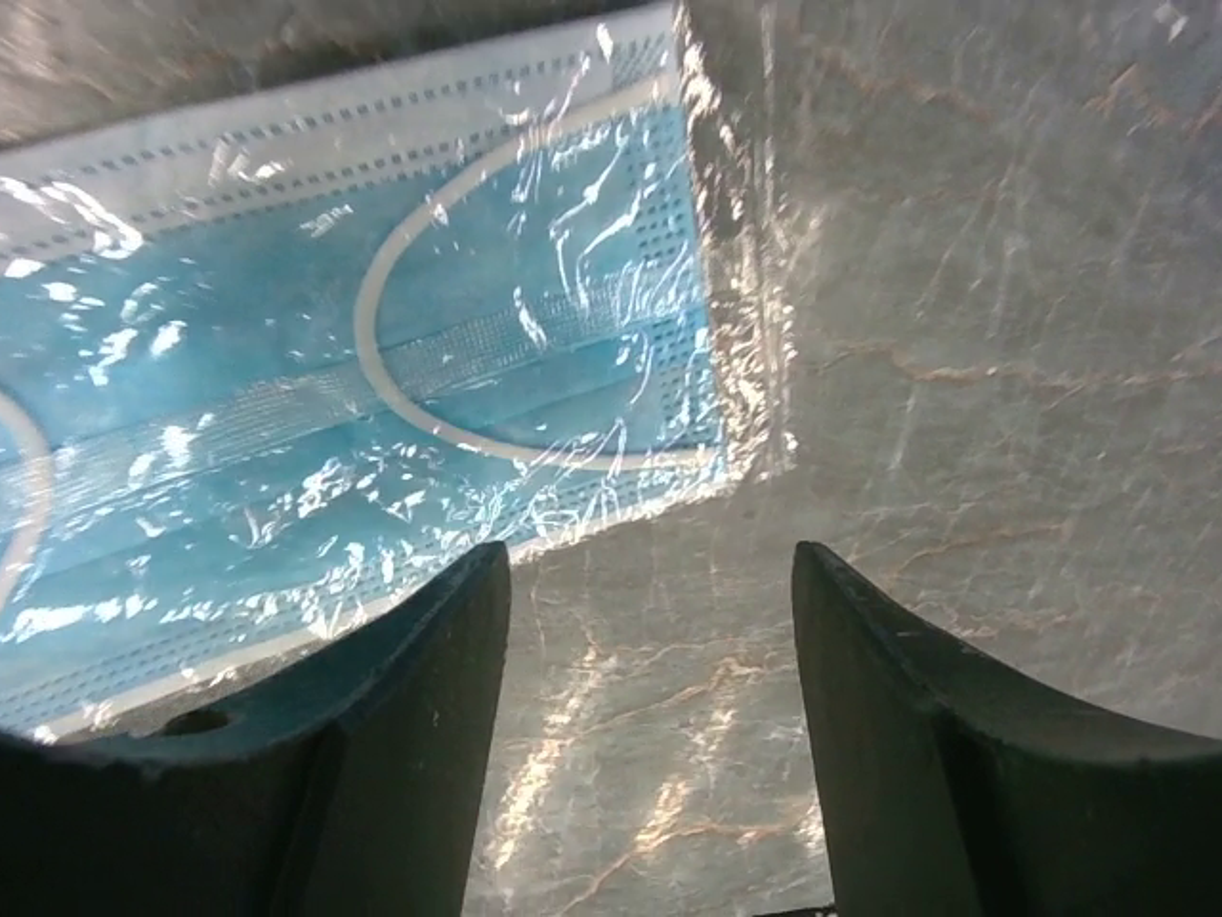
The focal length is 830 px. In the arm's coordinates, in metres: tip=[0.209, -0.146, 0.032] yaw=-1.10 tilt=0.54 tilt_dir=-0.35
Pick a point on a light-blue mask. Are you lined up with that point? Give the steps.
Light-blue mask: at (273, 342)
Spot straight below the gripper: (597, 491)
Offset right in the picture ≈ -0.053 m
Offset up in the picture ≈ 0.043 m
Picture right, in the arm's axes = (cos(yaw), sin(yaw)) = (cos(-1.10), sin(-1.10)) = (0.454, -0.891)
Picture up, in the arm's axes = (-sin(yaw), cos(yaw)) = (0.891, 0.454)
Move = offset right · picture right + offset up · picture up = -0.053 · (0.454, -0.891) + 0.043 · (0.891, 0.454) = (0.014, 0.067) m
Goal = tip + move = (0.209, -0.146) + (0.014, 0.067) = (0.223, -0.079) m
Distance to move = √(0.014² + 0.067²) = 0.068 m
Lined up (within 0.02 m)? 0.068 ≥ 0.02, so no
